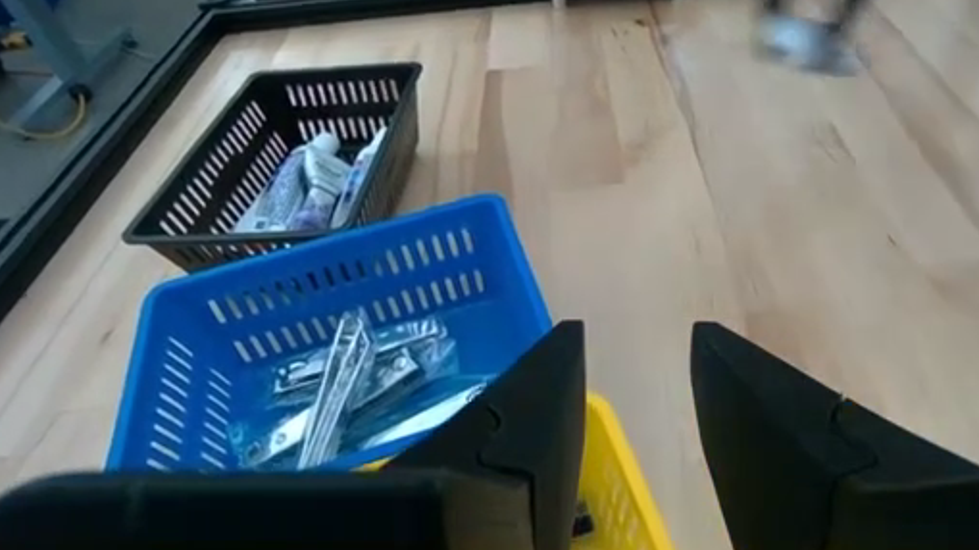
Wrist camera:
Q: Left/right offset of the black bin at (272, 145) with respect to the end effector in inches? Return JSON. Positive means left.
A: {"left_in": 8.2}
Q: Distance the end effector must still advance to draw even with the black bin at (272, 145) in inches? Return JSON.
A: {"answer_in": 11.6}
